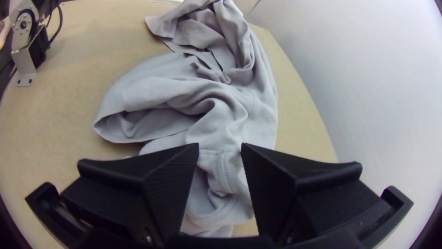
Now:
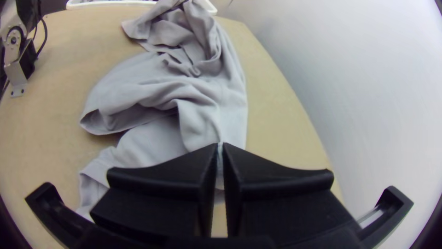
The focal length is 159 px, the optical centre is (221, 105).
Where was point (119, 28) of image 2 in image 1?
[141, 23]
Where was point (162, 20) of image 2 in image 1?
[190, 19]
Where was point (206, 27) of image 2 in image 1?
[239, 32]
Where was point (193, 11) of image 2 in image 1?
[225, 13]
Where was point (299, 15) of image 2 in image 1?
[324, 27]
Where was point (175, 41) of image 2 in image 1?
[204, 44]
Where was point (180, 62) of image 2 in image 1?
[210, 68]
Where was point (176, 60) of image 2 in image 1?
[205, 65]
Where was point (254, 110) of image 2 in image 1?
[280, 124]
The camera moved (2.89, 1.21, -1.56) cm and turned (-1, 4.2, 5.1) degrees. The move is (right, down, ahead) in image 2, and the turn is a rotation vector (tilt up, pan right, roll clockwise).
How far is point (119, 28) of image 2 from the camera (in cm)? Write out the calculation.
Match in image 1: (141, 23)
Lens distortion: too large to triangulate
Estimated depth ≈ 27.2 cm
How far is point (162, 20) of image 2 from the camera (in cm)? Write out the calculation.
Match in image 1: (190, 19)
Lens distortion: too large to triangulate
Estimated depth ≈ 27.8 cm
